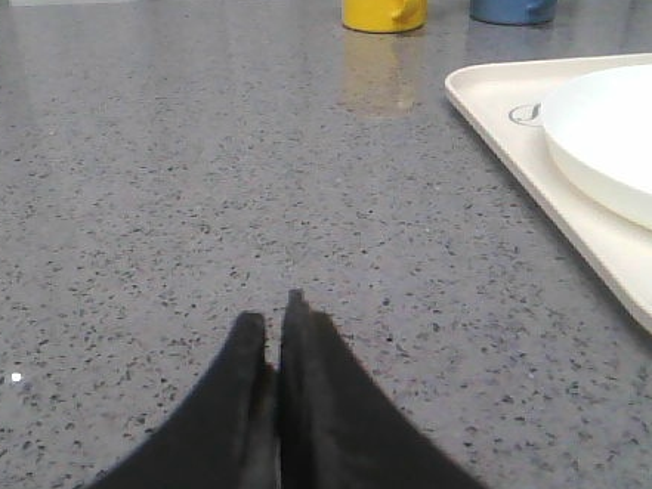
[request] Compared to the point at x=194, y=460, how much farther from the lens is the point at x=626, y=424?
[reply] My estimate is 12.8 centimetres.
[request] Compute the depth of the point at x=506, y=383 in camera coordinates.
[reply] Depth: 21.6 centimetres.
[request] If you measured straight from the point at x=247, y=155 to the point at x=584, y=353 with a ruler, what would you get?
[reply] roughly 18.9 centimetres
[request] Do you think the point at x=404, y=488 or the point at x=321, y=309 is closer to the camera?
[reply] The point at x=404, y=488, by the look of it.
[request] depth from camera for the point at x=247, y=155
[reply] I'd estimate 35.5 centimetres.
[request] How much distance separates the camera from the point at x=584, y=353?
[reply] Its depth is about 22.8 centimetres.
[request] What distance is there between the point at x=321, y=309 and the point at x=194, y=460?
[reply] Around 17.3 centimetres.
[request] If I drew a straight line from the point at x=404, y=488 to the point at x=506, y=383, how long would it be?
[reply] 15.3 centimetres or so.
